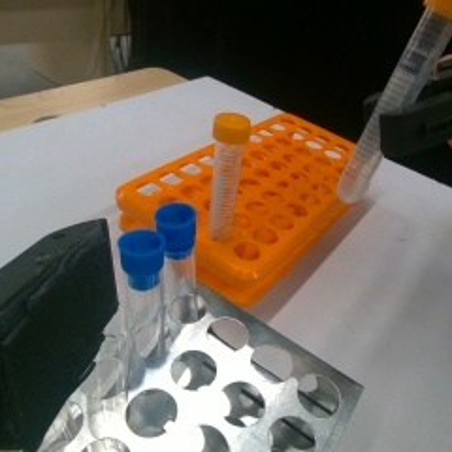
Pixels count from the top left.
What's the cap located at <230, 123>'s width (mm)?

roughly 20 millimeters

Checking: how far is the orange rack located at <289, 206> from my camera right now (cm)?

That's 31.9 centimeters.

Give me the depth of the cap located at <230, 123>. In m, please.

It's about 0.223 meters away.

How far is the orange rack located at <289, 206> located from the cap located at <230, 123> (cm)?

Close to 11.0 centimeters.

